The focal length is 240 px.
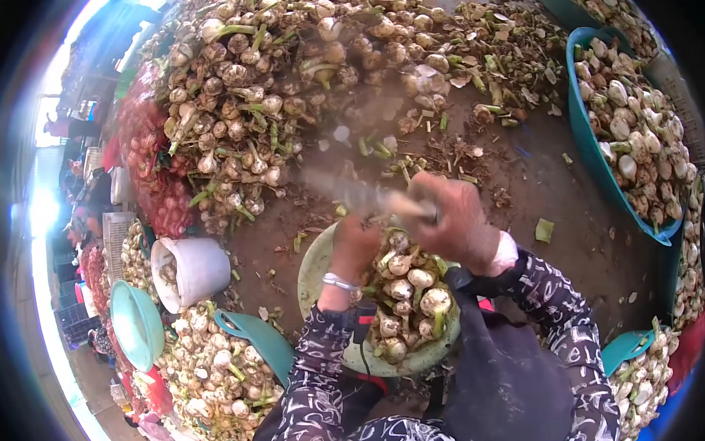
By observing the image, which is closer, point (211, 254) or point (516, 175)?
point (516, 175)

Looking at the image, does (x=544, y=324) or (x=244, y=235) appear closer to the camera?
(x=544, y=324)

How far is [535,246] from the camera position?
0.416 metres

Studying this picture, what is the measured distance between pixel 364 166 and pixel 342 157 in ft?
0.210

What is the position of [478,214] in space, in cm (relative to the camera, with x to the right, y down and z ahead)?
(13.2, -0.8, 22.1)

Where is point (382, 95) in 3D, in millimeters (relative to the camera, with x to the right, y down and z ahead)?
(71, -307, 513)

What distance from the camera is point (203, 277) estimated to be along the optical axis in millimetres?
620

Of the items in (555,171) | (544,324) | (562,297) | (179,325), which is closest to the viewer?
(562,297)

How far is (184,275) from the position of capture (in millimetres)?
539

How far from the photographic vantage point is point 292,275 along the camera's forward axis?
645mm

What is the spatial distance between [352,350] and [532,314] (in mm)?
416

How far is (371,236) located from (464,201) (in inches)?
6.34

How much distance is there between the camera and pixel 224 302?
76.5cm

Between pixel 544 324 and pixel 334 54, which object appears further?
pixel 334 54

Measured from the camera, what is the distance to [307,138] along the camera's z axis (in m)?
0.606

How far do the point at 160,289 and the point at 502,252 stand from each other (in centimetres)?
96.3

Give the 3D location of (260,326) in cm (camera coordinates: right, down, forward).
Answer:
(-28.3, 31.7, 62.1)

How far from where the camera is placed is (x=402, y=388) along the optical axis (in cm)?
54.0

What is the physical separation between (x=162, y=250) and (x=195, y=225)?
19.6cm

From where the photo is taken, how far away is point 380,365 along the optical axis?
0.453 meters

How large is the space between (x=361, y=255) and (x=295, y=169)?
1.296 feet

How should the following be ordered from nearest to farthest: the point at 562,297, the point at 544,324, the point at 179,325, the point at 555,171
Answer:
the point at 562,297 < the point at 544,324 < the point at 555,171 < the point at 179,325

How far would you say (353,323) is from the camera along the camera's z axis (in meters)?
0.338
